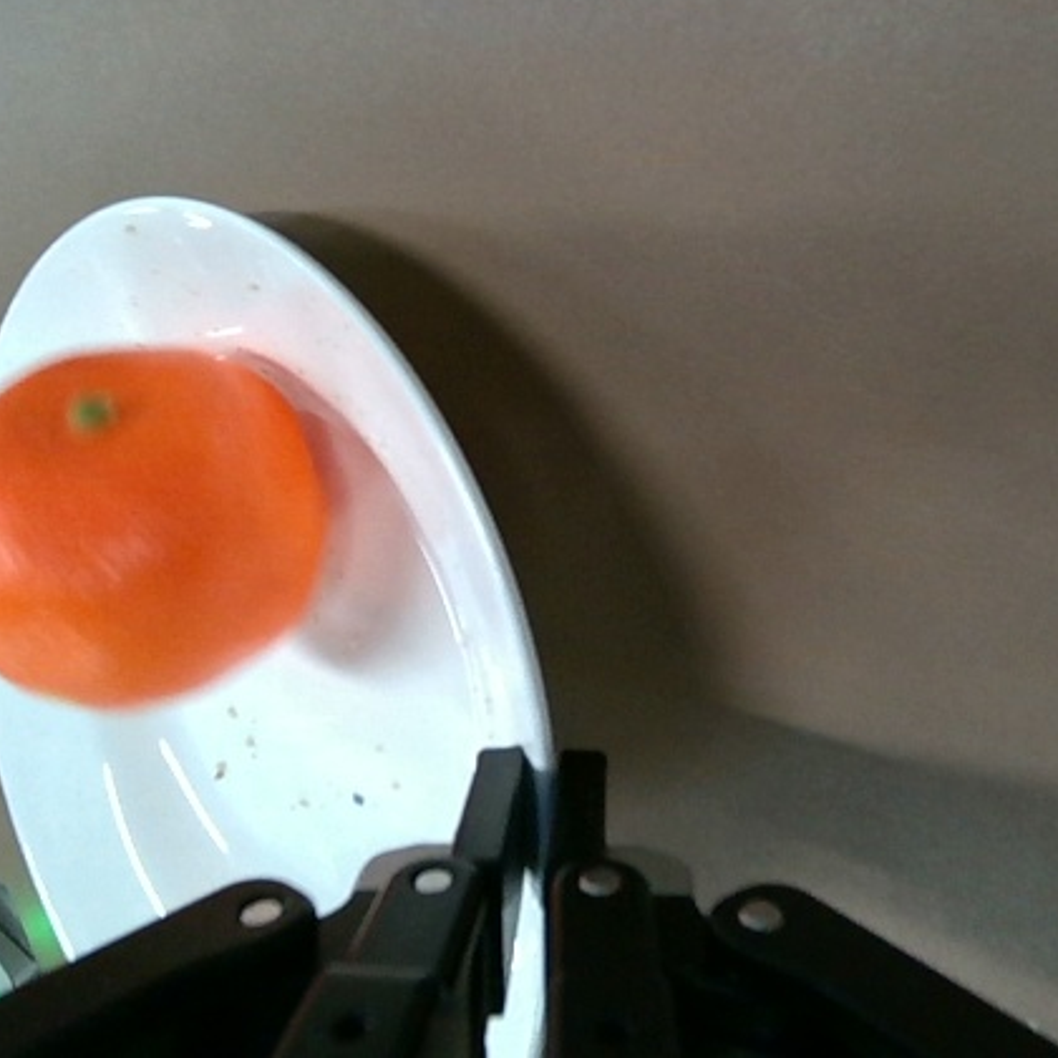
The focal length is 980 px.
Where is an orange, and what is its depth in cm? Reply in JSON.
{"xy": [119, 522], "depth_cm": 16.9}
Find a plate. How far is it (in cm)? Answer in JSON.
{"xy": [328, 756], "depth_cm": 22.8}
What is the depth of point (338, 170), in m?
0.190
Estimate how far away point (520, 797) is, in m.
0.146
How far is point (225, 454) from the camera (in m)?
0.179
